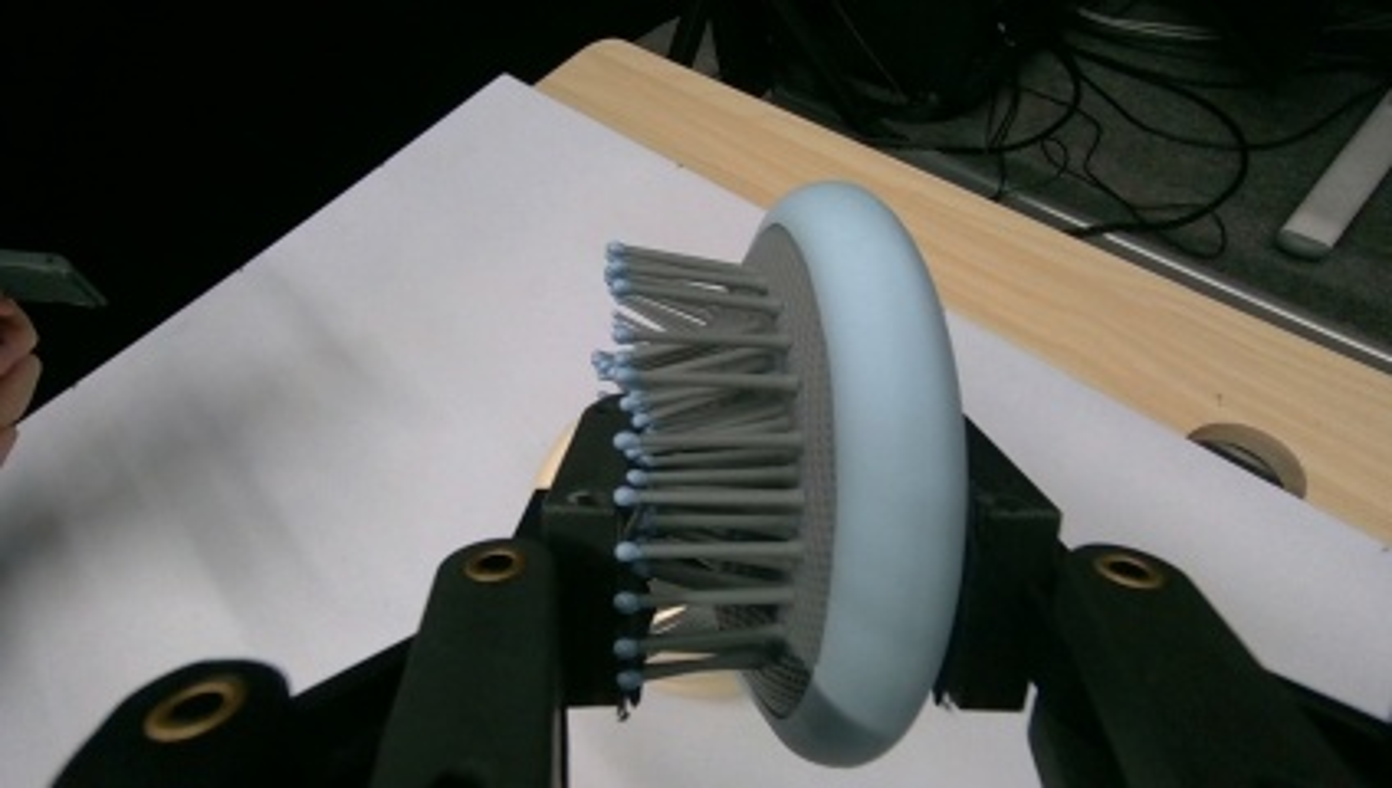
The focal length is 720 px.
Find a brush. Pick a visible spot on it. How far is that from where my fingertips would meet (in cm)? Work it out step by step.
Where the fingertips would meet: at (751, 435), depth: about 11.2 cm
Brush: at (779, 369), depth: about 8.6 cm
Ahead = object depth - fingertip depth = 8.6 - 11.2 = -2.6 cm
Right of the fingertips: about 0.1 cm
Down from the fingertips: about -0.9 cm
Distance = sqrt(ahead^2 + right^2 + down^2) = sqrt((-2.6)^2 + 0.1^2 + (-0.9)^2) = 2.8 cm
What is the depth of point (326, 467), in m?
0.40
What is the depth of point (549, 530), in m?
0.07
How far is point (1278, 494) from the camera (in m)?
0.29
